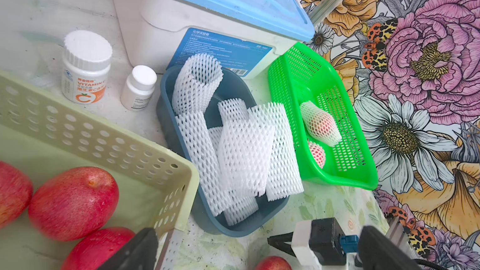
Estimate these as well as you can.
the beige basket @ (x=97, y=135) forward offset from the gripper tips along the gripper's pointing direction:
0.120 meters.
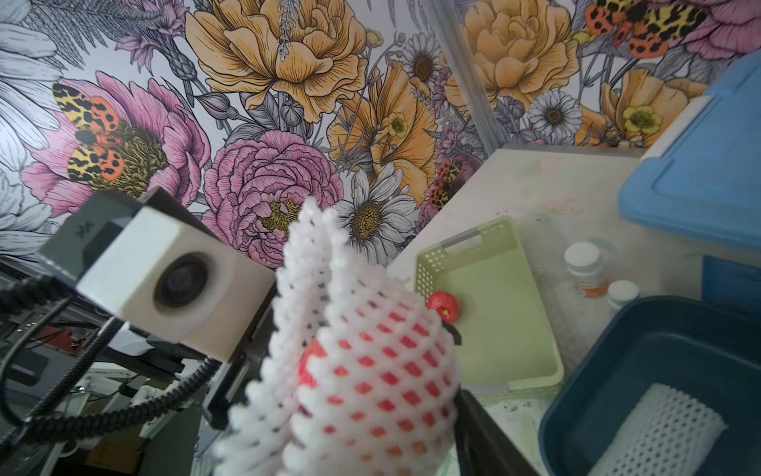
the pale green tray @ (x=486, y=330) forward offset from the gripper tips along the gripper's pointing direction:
0.309 meters.
